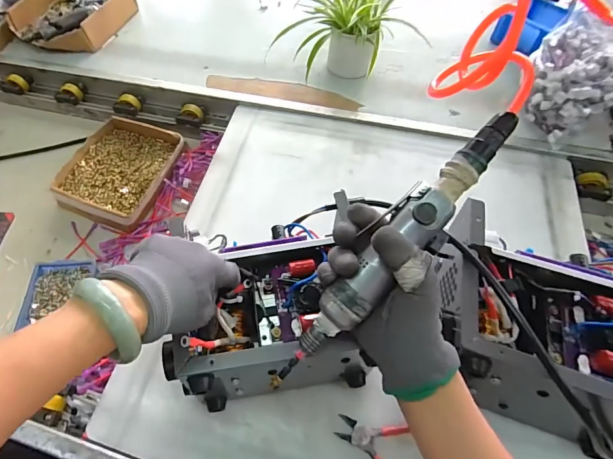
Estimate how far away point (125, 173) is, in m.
0.741
